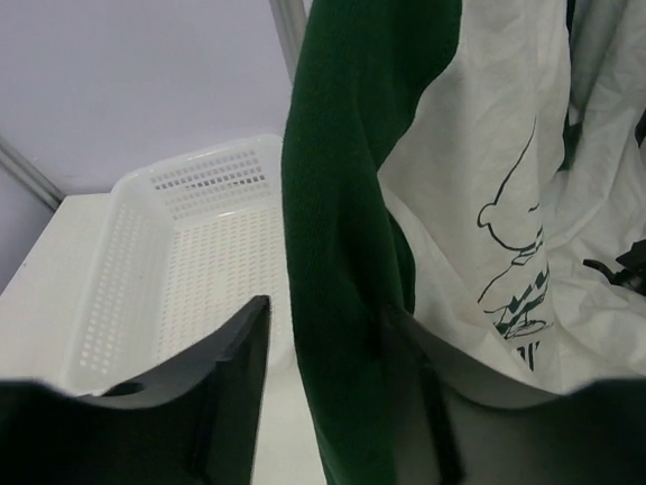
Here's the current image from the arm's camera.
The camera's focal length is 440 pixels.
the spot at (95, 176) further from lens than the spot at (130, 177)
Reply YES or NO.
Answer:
YES
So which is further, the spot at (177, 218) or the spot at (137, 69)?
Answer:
spot at (177, 218)
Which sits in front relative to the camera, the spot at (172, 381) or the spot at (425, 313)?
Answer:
spot at (172, 381)
